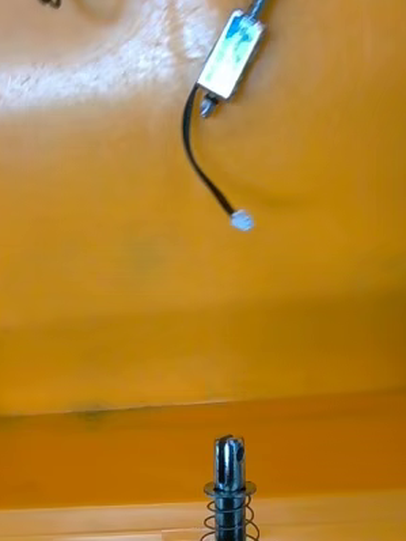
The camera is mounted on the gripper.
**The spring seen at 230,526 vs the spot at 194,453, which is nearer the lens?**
spring seen at 230,526

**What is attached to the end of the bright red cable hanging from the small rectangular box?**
The cable is black, not red, and it has a small white connector at its end.

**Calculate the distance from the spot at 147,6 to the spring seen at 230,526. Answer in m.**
0.193

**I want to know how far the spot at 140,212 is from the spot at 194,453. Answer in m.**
0.113

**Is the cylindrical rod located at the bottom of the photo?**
Yes, the rod is at the bottom of the photo.

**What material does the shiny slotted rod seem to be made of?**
It seems to be made of metal.

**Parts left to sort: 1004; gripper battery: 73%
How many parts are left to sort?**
There are 1004 parts left to sort.

